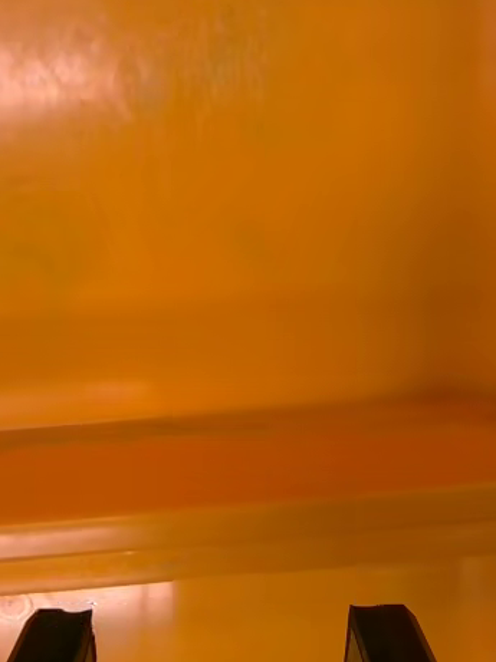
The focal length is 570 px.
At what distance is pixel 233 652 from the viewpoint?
0.286 m

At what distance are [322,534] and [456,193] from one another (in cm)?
14.1

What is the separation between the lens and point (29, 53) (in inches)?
8.09

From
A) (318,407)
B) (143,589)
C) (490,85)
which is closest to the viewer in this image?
(490,85)

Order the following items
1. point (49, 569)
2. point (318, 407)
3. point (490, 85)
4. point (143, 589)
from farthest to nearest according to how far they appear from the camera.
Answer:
point (143, 589), point (318, 407), point (490, 85), point (49, 569)

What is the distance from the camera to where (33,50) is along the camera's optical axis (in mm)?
205

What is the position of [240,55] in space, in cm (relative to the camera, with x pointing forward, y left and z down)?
(21.0, 0.3, -10.0)

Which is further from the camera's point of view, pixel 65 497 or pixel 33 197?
pixel 33 197

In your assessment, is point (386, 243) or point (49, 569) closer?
point (49, 569)

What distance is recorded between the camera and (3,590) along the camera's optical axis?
0.193 meters

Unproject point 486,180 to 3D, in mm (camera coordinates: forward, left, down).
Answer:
(227, -94, -59)

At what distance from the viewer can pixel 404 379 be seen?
9.79 inches

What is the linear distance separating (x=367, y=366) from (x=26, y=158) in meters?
0.161

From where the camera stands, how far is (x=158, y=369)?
241mm

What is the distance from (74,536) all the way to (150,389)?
0.074 meters

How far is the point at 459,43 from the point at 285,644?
284 millimetres

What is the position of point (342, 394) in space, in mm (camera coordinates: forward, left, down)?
(249, -42, 28)

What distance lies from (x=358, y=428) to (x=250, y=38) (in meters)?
0.155

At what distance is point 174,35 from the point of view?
8.15 inches

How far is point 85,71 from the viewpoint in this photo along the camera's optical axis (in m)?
0.208

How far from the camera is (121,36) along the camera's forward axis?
8.11 inches

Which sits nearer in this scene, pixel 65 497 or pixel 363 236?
pixel 65 497

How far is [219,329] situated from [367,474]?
84mm
